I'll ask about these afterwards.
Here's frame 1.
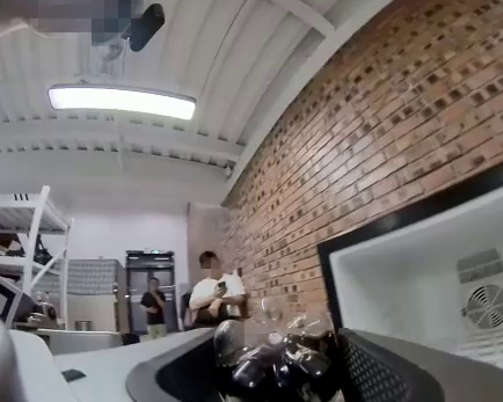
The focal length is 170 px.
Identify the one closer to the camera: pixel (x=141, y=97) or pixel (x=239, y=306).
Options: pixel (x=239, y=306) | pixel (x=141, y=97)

pixel (x=141, y=97)

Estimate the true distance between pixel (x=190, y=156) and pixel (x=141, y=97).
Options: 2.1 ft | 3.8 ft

3.8 ft

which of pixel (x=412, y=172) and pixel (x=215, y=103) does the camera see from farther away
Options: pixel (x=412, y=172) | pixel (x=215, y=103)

pixel (x=215, y=103)

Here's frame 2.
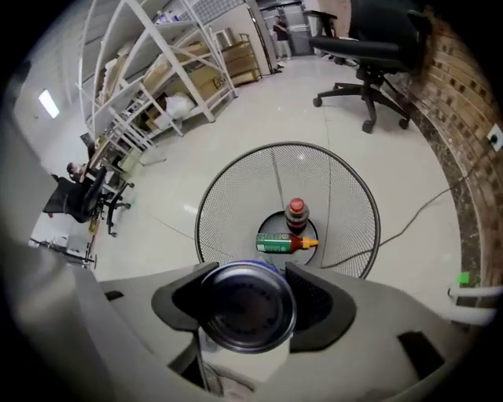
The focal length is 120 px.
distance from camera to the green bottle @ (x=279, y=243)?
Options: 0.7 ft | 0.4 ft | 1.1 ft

1.1 ft

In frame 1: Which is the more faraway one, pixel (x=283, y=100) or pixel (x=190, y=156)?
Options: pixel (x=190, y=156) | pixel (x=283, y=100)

pixel (x=190, y=156)

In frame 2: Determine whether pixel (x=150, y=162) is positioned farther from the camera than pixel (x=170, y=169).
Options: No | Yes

Yes

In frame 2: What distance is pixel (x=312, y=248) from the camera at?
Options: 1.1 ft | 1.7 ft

1.1 ft

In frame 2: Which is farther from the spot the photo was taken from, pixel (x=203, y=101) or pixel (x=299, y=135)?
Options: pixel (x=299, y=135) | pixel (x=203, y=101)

pixel (x=203, y=101)

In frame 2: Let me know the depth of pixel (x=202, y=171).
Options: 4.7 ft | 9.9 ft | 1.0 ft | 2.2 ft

2.2 ft

